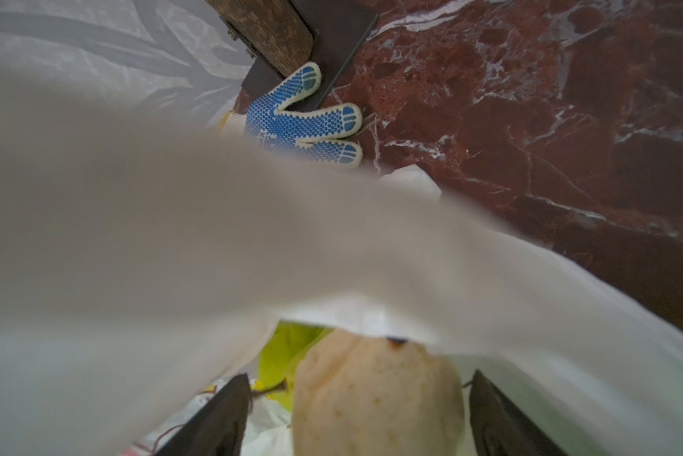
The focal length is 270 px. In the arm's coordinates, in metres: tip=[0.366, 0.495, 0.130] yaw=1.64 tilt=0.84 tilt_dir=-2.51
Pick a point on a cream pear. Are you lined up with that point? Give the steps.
Cream pear: at (376, 406)
Going straight down, the gripper lands at: (358, 387)
Error right in the image ≈ 0.008 m
Error up in the image ≈ -0.005 m
Image right, in the arm's axes = (cos(yaw), sin(yaw)) = (cos(1.64), sin(1.64)) = (-0.069, 0.998)
Image up, in the arm's axes = (-sin(yaw), cos(yaw)) = (-0.998, -0.069)
Move = error right × image right + error up × image up = 0.008 × (-0.069, 0.998) + (-0.005) × (-0.998, -0.069) = (0.004, 0.008) m
Goal = tip + move = (0.366, 0.495) + (0.004, 0.008) = (0.370, 0.503) m
Distance to move = √(0.004² + 0.008²) = 0.009 m
Lined up (within 0.02 m)? 0.009 < 0.02, so yes
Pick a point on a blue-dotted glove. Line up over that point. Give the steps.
Blue-dotted glove: at (298, 119)
Going straight down, the gripper lands at: (358, 387)
Error right in the image ≈ -0.130 m
Error up in the image ≈ 0.201 m
Image right, in the arm's axes = (cos(yaw), sin(yaw)) = (cos(1.64), sin(1.64)) = (-0.069, 0.998)
Image up, in the arm's axes = (-sin(yaw), cos(yaw)) = (-0.998, -0.069)
Move = error right × image right + error up × image up = -0.130 × (-0.069, 0.998) + 0.201 × (-0.998, -0.069) = (-0.192, -0.144) m
Goal = tip + move = (0.366, 0.495) + (-0.192, -0.144) = (0.174, 0.351) m
Distance to move = √((-0.192)² + (-0.144)²) = 0.240 m
Lined up already (within 0.02 m)? 0.240 ≥ 0.02, so no
